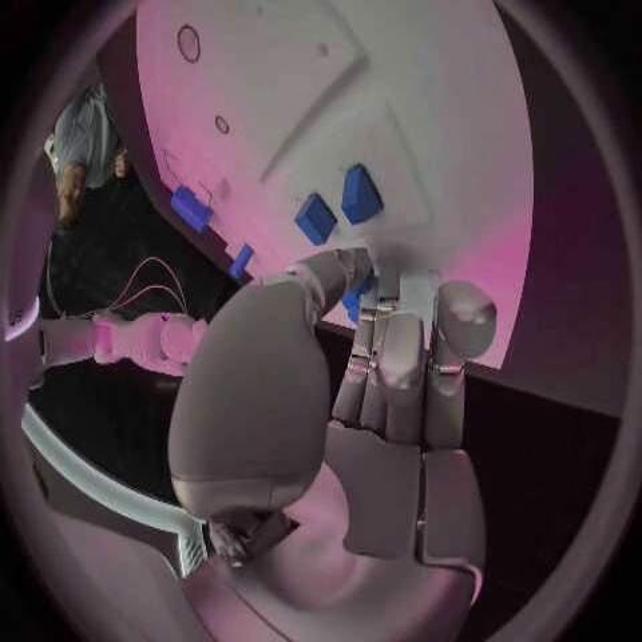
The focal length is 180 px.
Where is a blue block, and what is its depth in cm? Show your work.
Pixel: (361, 201)
Opposite edges: (347, 174), (369, 218)
Size in the image = √((369 − 347)² + (218 − 174)²) = 49 px
Physical size ≈ 2.2 cm
Depth = focal length × physical size / size in the image = 180 × 2.2 / 49 = 8.1 cm
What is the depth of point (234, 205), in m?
0.174
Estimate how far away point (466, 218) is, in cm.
6.8
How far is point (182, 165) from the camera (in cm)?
12.8
